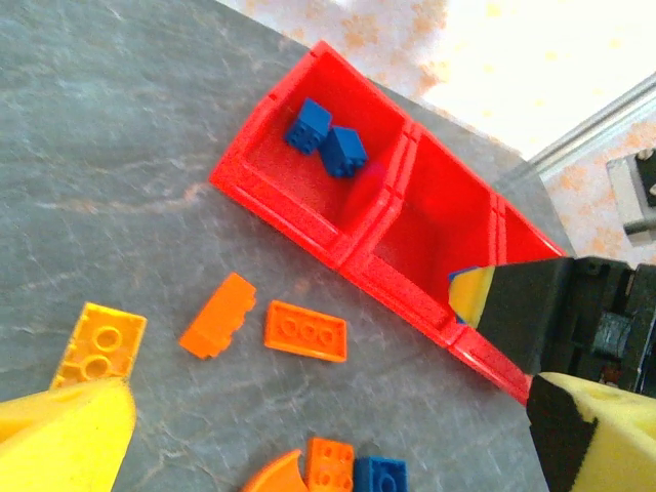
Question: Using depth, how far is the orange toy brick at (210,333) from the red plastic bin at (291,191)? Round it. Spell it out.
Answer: Seventeen centimetres.

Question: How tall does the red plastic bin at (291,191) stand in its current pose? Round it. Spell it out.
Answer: Eight centimetres.

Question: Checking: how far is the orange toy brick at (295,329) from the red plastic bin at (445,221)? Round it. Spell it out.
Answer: Twenty-five centimetres.

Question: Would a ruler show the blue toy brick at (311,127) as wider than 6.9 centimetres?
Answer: No.

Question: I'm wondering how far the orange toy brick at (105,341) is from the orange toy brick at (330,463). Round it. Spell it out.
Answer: Sixteen centimetres.

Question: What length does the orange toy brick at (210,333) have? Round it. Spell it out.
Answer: Six centimetres.

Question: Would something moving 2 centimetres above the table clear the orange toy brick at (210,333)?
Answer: No.

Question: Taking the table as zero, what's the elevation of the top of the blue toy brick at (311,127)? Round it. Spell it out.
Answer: Four centimetres.

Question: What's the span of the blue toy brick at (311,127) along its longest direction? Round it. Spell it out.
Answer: Five centimetres.

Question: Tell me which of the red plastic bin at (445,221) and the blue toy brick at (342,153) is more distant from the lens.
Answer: The red plastic bin.

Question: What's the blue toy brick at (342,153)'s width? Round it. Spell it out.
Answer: Four centimetres.

